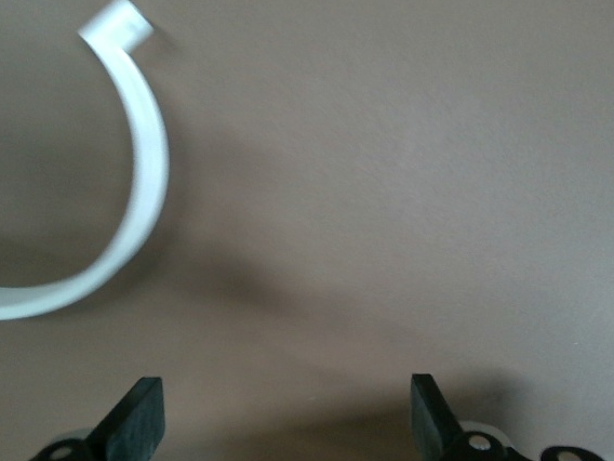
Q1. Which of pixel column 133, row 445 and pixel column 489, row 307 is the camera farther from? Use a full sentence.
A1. Comparing how far pixel column 133, row 445 and pixel column 489, row 307 are from the camera, the farther is pixel column 489, row 307.

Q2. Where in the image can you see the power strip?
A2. The camera can't see the power strip from here.

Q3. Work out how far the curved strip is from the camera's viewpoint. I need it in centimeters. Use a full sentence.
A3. The curved strip is at a depth of 20.1 cm.

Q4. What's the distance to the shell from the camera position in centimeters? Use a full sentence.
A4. No shell in view, so I can't say.

